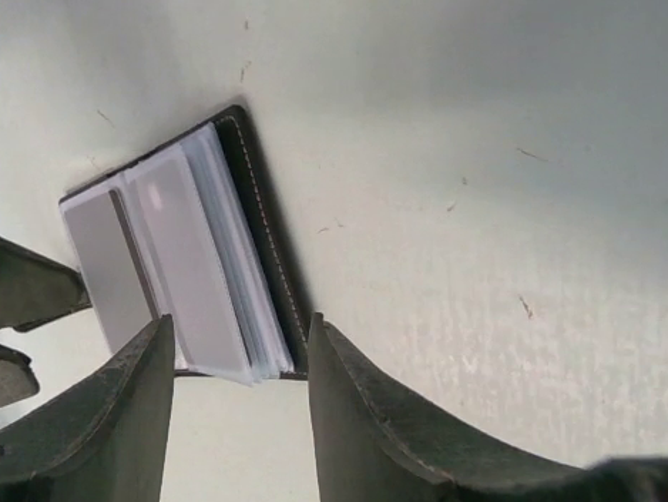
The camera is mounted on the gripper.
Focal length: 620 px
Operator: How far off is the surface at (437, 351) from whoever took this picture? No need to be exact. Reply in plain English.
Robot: The z-distance from the camera to the surface at (437, 351) is 19 centimeters.
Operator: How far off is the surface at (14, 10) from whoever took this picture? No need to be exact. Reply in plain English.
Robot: The z-distance from the camera to the surface at (14, 10) is 30 centimeters.
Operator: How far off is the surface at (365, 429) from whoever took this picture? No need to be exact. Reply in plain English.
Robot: The z-distance from the camera to the surface at (365, 429) is 8 centimeters.
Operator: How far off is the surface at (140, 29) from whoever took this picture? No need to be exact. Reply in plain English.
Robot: The z-distance from the camera to the surface at (140, 29) is 24 centimeters.
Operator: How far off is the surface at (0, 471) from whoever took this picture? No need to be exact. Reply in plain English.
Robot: The z-distance from the camera to the surface at (0, 471) is 6 centimeters.
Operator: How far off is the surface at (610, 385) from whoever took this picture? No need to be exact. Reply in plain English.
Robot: The z-distance from the camera to the surface at (610, 385) is 16 centimeters.
